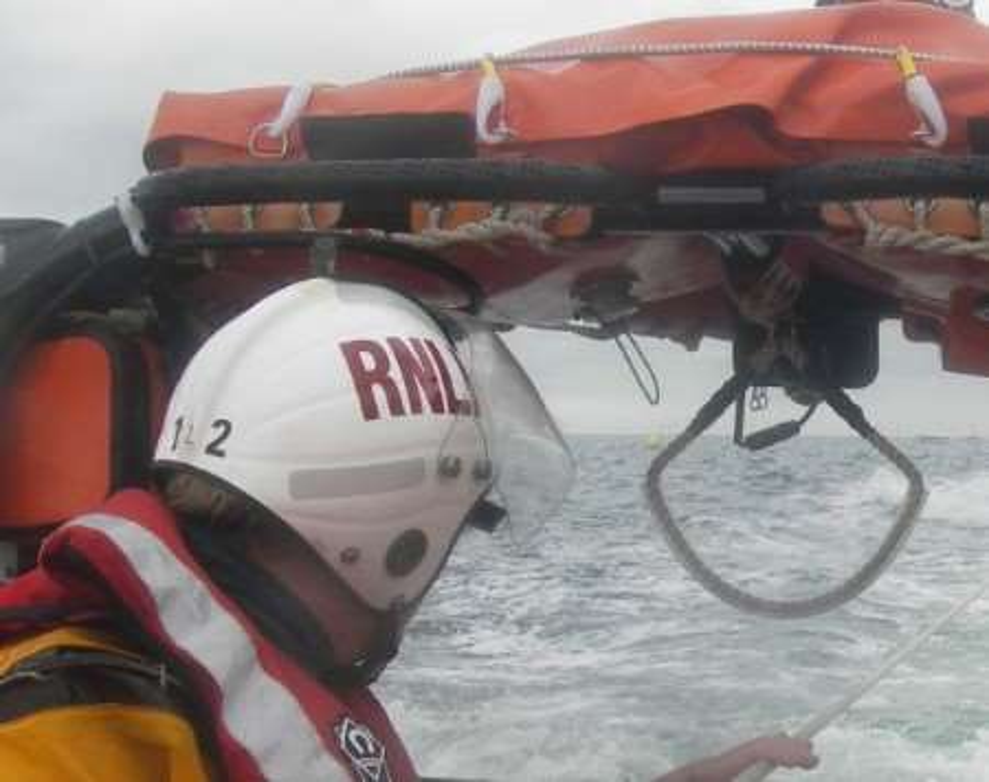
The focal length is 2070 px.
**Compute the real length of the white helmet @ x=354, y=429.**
0.34 m.

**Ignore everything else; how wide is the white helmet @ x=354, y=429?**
0.23 m.

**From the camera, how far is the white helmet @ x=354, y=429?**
1.76 m.

